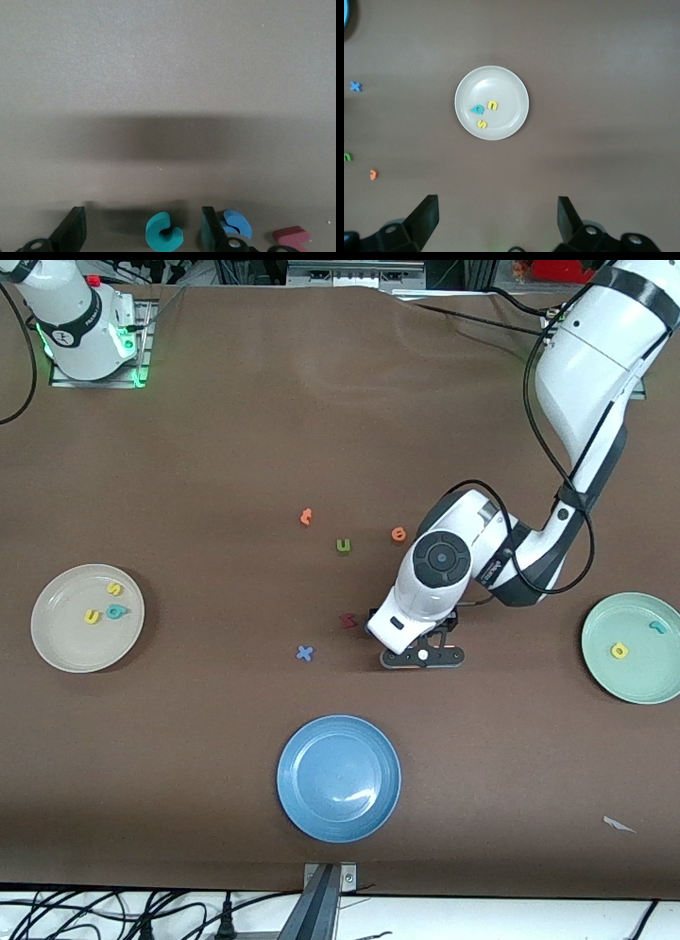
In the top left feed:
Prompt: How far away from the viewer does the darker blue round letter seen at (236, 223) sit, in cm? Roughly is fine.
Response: approximately 16 centimetres

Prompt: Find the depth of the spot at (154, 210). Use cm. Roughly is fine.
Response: approximately 16 centimetres

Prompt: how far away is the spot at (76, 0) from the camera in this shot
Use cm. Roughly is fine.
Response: approximately 14 centimetres

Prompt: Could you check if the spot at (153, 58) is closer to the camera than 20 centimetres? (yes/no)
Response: yes

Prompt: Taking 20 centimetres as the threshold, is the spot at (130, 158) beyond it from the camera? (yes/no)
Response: no

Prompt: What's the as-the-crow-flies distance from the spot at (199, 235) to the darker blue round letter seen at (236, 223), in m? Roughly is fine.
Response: approximately 0.03 metres

